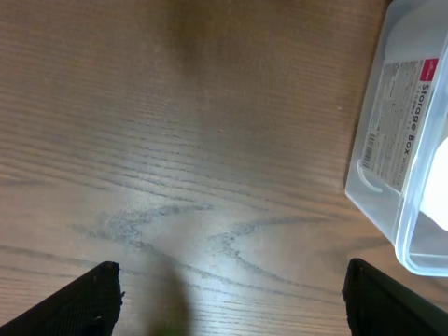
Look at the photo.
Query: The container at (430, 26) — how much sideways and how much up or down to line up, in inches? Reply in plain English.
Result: The move is 4.8 in right and 2.7 in up.
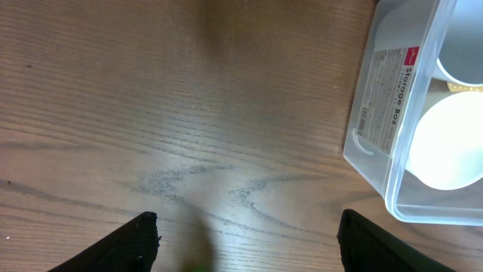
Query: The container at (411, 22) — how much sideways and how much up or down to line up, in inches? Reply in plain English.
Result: The move is 4.8 in right and 2.7 in up.
